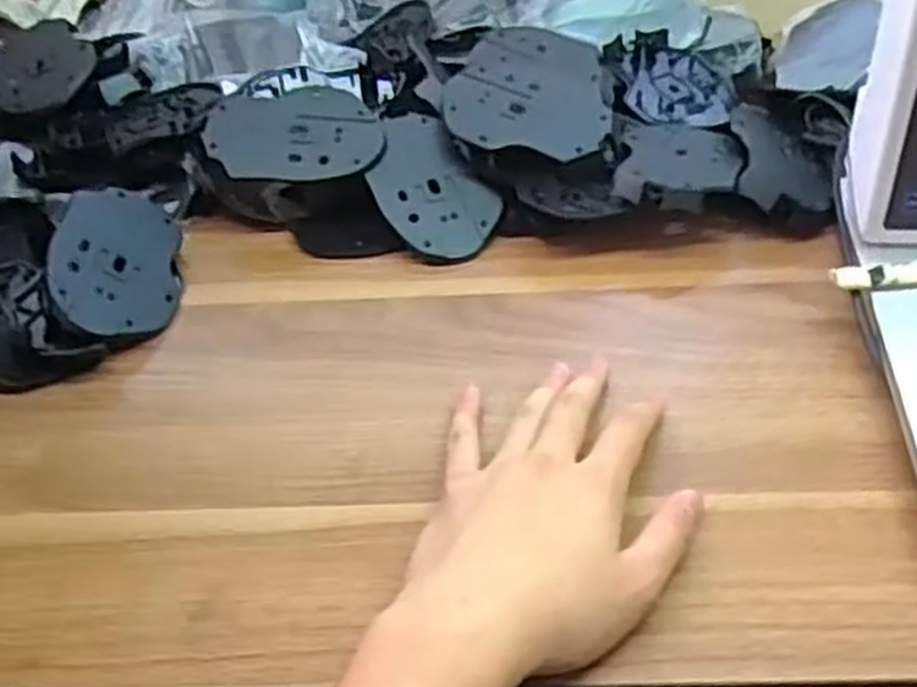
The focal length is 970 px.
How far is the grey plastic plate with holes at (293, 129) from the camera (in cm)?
62.1
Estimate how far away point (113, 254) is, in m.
0.553
